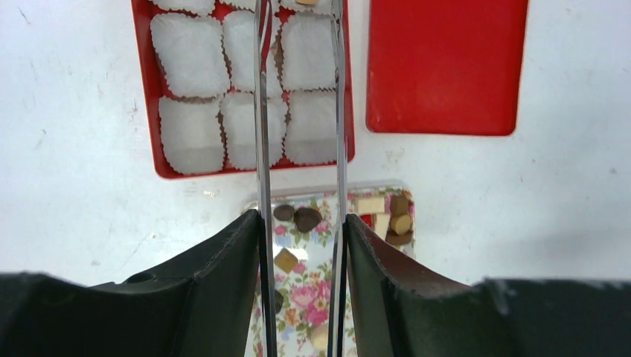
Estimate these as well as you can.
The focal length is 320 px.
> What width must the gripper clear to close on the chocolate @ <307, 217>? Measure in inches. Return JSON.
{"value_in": 1.3}
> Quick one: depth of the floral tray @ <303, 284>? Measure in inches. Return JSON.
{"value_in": 15.9}
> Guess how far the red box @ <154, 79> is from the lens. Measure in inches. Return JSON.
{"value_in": 12.6}
